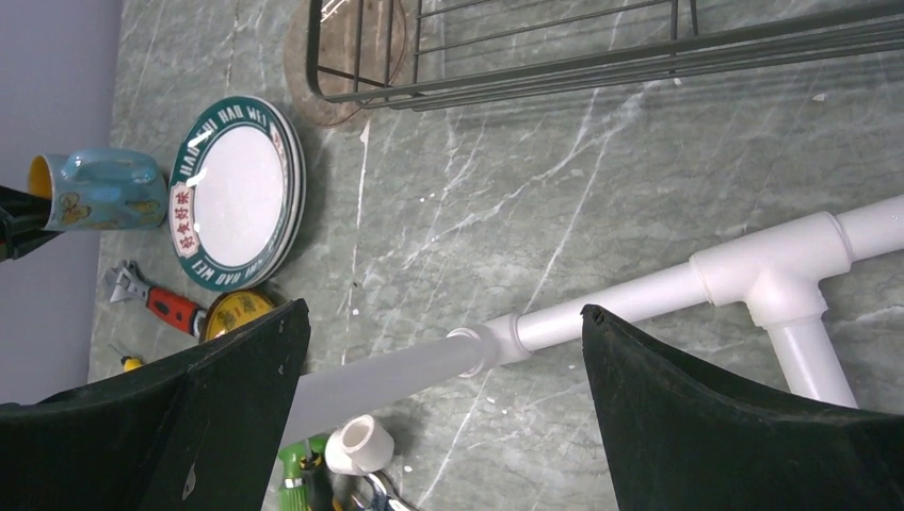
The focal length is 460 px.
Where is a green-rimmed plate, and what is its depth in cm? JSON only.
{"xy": [233, 202], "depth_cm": 49.2}
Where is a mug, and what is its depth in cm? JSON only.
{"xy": [101, 185], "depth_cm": 52.9}
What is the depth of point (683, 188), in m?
0.291
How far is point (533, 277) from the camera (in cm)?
34.0
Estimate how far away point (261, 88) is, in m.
0.504
